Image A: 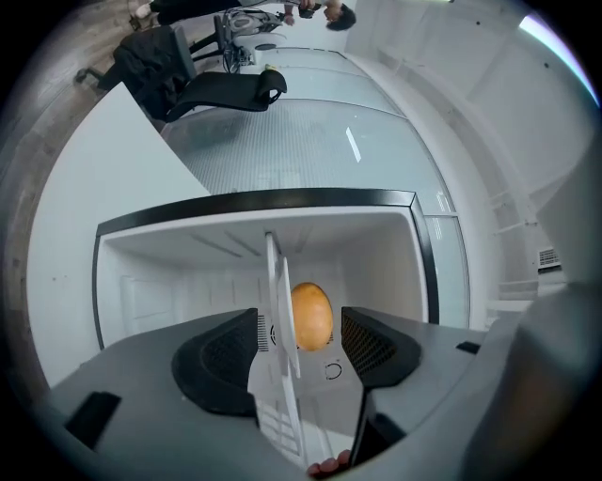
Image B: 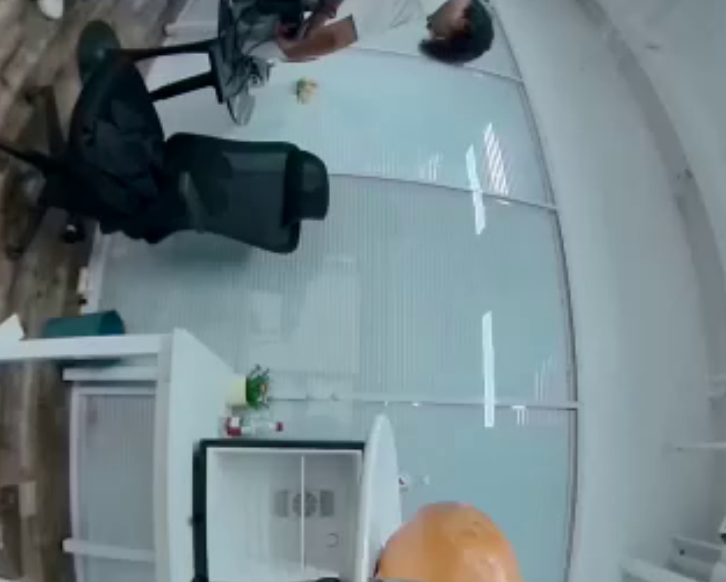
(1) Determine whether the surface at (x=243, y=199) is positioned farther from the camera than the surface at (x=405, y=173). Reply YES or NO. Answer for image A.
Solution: NO
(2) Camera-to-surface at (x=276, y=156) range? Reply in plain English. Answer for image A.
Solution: The camera depth at the surface at (x=276, y=156) is 28.0 inches.
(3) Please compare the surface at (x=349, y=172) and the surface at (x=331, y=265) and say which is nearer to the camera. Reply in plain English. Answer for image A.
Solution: Checking the surface at (x=349, y=172) against the surface at (x=331, y=265), the one with less depth is the surface at (x=331, y=265).
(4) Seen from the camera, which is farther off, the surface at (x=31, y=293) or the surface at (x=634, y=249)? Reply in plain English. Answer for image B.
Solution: Comparing the surface at (x=31, y=293) with the surface at (x=634, y=249), the object at greater depth is the surface at (x=634, y=249).
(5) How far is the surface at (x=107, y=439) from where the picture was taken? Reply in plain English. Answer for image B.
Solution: The camera is separated from the surface at (x=107, y=439) by 44.7 inches.
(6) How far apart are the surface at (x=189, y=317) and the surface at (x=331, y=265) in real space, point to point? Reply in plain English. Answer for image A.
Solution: In the real scene, the surface at (x=189, y=317) and the surface at (x=331, y=265) are separated by 13.5 inches, point to point.
